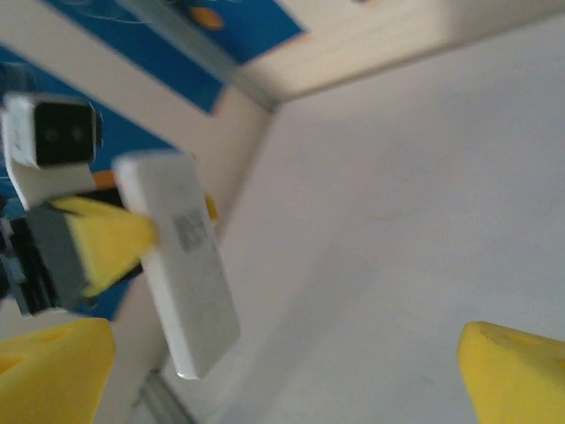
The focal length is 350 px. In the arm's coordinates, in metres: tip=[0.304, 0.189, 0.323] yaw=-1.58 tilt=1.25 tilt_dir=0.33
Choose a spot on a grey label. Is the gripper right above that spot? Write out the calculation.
Grey label: pixel (187, 231)
Spot straight below the gripper: below the picture
Gap right in the picture ~ -0.090 m
Gap up in the picture ~ 0.080 m
Picture right, in the arm's axes = (cos(yaw), sin(yaw)) = (cos(-1.58), sin(-1.58)) = (-0.009, -1.000)
Picture up, in the arm's axes = (-sin(yaw), cos(yaw)) = (1.000, -0.009)
Move = gap right * picture right + gap up * picture up = -0.090 * (-0.009, -1.000) + 0.080 * (1.000, -0.009) = (0.081, 0.089) m
Goal = tip + move = (0.304, 0.189) + (0.081, 0.089) = (0.385, 0.278) m
Length of the move = sqrt(0.081**2 + 0.089**2) = 0.120 m
Lined up (within 0.02 m)? 0.120 >= 0.02, so no
